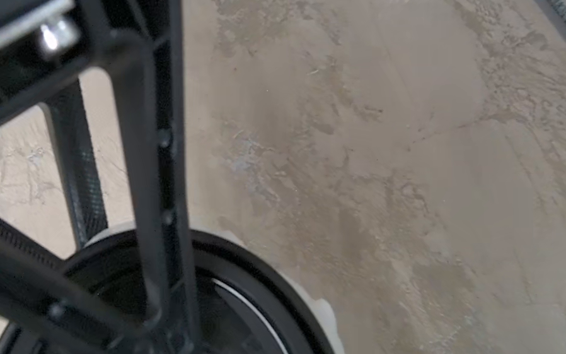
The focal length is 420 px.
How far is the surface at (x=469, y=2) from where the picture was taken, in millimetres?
504mm.
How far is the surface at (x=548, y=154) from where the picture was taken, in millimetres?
430mm.
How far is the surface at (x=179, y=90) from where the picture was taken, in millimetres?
76mm.
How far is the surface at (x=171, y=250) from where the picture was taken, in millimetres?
88mm.
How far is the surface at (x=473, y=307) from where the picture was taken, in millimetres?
341mm.
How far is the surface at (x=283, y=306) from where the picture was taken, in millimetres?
110mm.
